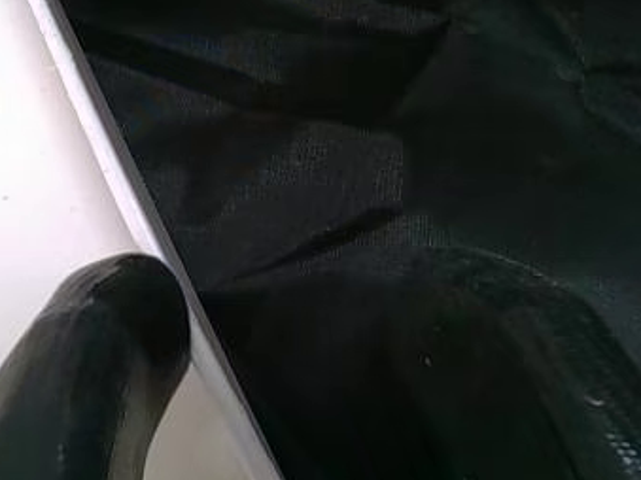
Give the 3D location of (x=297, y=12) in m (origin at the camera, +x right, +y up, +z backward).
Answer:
(-0.005, 0.052, -0.176)

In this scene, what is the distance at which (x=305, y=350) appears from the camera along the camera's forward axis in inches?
5.22

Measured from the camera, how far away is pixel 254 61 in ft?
0.562

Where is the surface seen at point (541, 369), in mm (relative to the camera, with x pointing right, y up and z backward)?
(19, -11, -70)

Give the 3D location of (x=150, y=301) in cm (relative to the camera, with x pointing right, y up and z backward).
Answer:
(-2.0, -0.7, -8.9)

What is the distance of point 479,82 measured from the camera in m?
0.157

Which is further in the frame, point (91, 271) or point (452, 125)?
point (452, 125)

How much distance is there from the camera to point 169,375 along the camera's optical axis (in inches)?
3.58

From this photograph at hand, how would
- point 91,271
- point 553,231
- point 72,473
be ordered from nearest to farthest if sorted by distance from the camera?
1. point 72,473
2. point 91,271
3. point 553,231

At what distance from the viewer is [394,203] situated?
0.146 meters

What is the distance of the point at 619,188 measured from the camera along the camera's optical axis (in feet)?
0.454

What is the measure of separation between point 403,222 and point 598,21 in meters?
0.056

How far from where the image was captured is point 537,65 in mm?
155

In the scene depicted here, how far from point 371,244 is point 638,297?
44 millimetres

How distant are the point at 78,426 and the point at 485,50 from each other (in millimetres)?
124

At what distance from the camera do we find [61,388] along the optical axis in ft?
0.213

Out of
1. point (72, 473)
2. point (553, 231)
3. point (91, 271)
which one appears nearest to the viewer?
point (72, 473)

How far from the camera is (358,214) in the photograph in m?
0.146

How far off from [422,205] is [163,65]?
7.3cm

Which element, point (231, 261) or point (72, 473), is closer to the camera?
point (72, 473)

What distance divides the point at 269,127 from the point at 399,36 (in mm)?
34

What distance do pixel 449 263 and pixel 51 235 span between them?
9.1 centimetres
